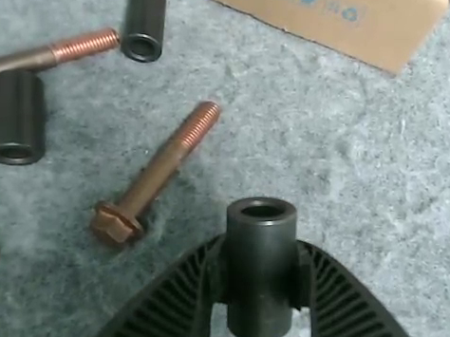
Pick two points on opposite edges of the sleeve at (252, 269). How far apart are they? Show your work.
Real size ≈ 2.4 cm
Edges: (218, 269), (309, 269)
Size in the image = 309 - 218 = 91 px
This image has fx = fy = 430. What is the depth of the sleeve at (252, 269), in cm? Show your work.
Distance = focal length × real size / size in the image = 430 × 2.4 / 91 = 11.3 cm
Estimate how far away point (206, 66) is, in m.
0.21
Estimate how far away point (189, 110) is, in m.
0.19
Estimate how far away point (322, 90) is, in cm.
21.5
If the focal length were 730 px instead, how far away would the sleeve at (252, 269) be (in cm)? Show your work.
Distance = focal length × real size / size in the image = 730 × 2.4 / 91 = 19.3 cm
